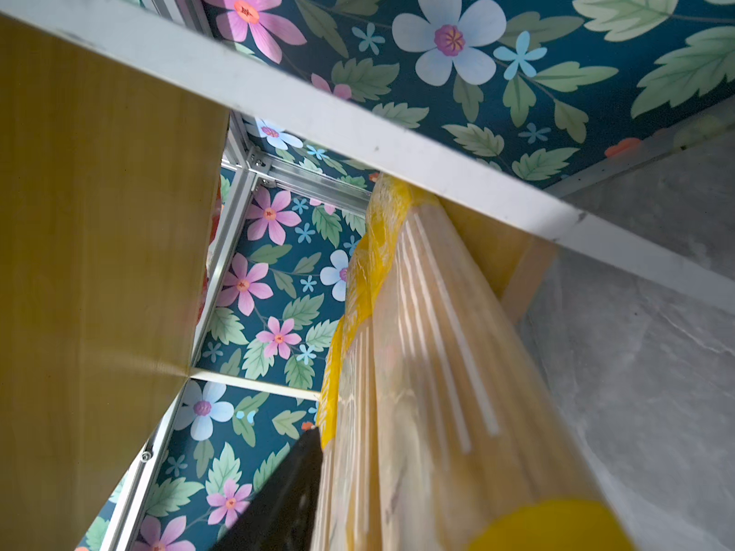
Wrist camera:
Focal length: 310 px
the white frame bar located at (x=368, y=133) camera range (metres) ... 0.080
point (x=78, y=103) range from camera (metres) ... 0.126
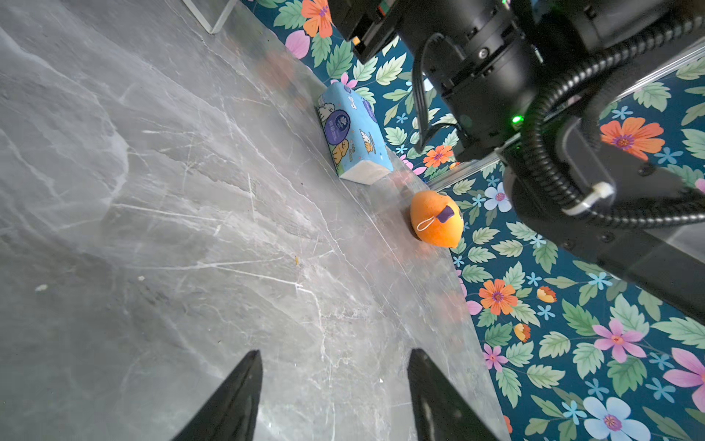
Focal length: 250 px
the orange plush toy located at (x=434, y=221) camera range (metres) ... 0.475
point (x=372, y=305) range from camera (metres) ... 0.326
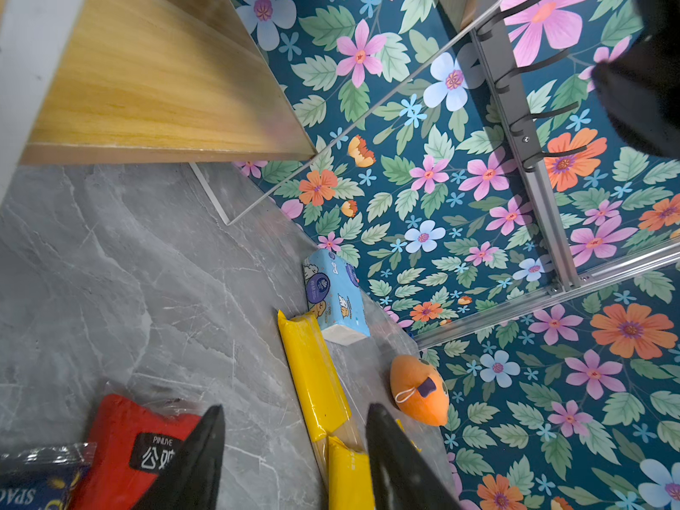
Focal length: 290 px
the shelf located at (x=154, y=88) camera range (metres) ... 0.141
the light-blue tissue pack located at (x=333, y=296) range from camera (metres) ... 0.452
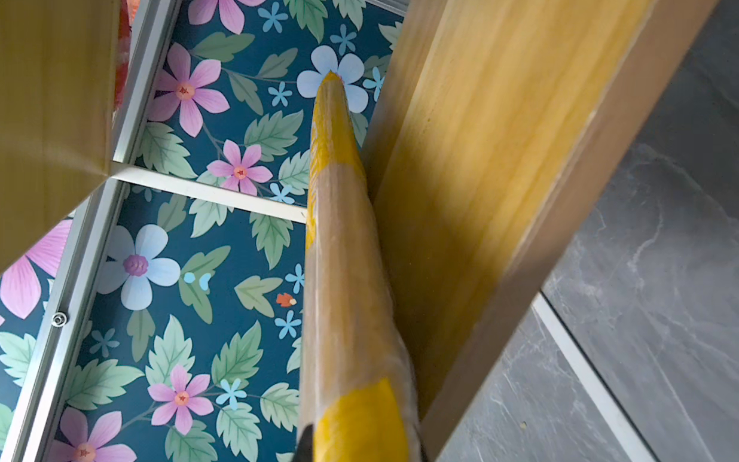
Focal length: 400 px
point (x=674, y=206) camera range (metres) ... 0.231
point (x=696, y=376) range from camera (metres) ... 0.202
